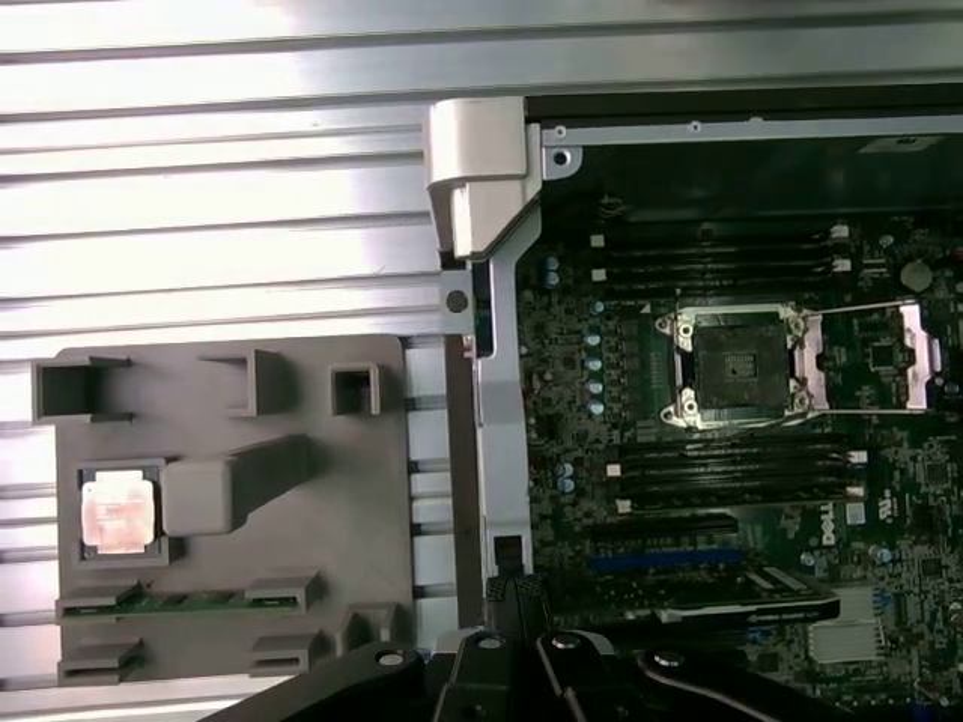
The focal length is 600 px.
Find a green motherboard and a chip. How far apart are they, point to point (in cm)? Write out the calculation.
Green motherboard: pixel (744, 397), depth ≈ 36.4 cm
Chip: pixel (741, 360), depth ≈ 36.4 cm
Offset across the image ≈ 2.3 cm
Depth offset = 36.4 - 36.4 = 0.0 cm
Distance = √(offset across the image² + depth offset²) = √(2.3² + 0.0²) = 2.3 cm
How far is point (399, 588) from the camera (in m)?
0.37
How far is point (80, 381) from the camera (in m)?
0.36
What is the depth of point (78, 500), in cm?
36.6
